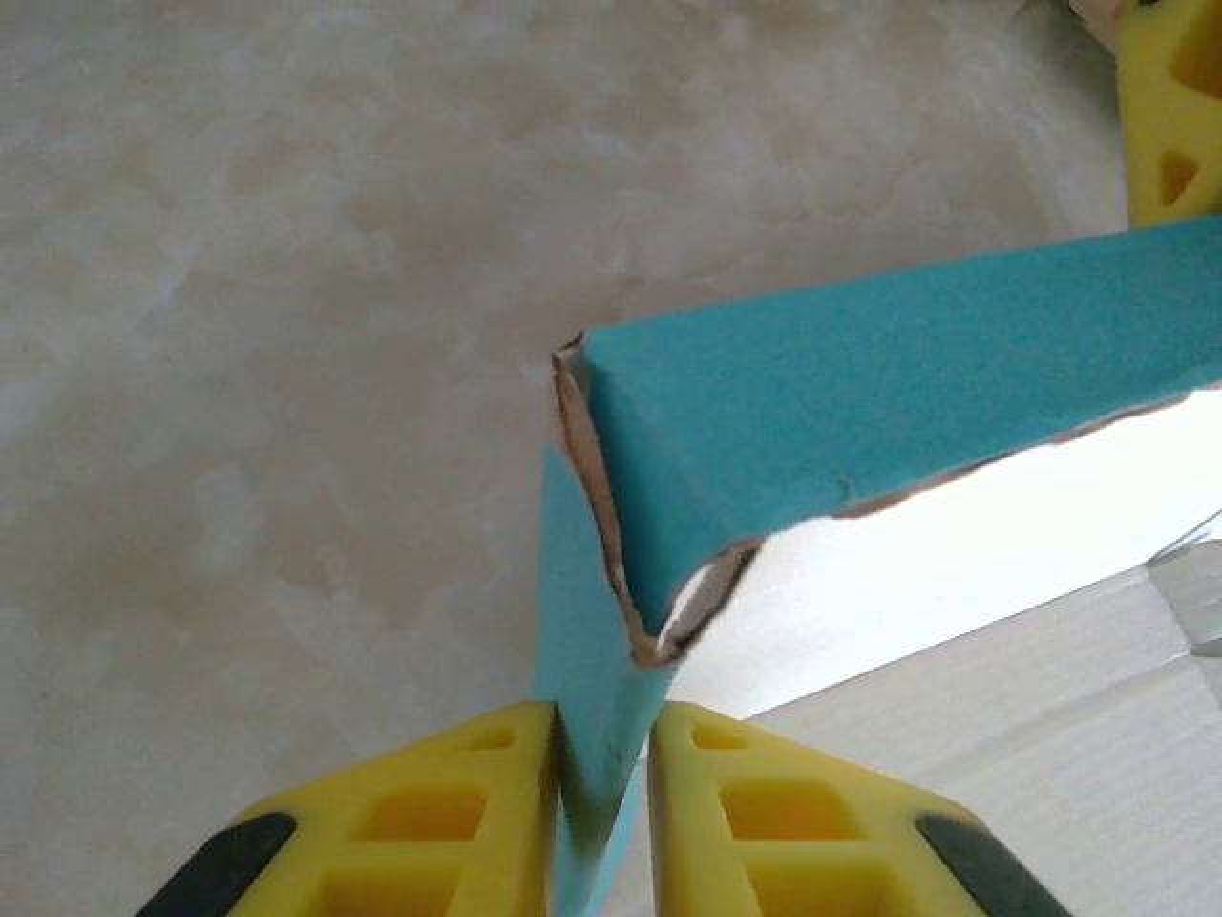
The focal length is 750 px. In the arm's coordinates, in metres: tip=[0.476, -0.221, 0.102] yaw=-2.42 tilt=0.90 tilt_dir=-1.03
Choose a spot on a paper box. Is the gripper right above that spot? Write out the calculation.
Paper box: at (860, 402)
Spot straight below the gripper: (604, 739)
Offset right in the picture ≈ 0.010 m
Offset up in the picture ≈ 0.023 m
Picture right, in the arm's axes = (cos(yaw), sin(yaw)) = (cos(-2.42), sin(-2.42)) = (-0.751, -0.661)
Picture up, in the arm's axes = (-sin(yaw), cos(yaw)) = (0.661, -0.751)
Move = offset right × picture right + offset up × picture up = 0.010 × (-0.751, -0.661) + 0.023 × (0.661, -0.751) = (0.008, -0.024) m
New position = tip + move = (0.476, -0.221) + (0.008, -0.024) = (0.484, -0.245) m
Length of the move = √(0.008² + (-0.024)²) = 0.025 m
Lined up (within 0.02 m)? 0.025 ≥ 0.02, so no
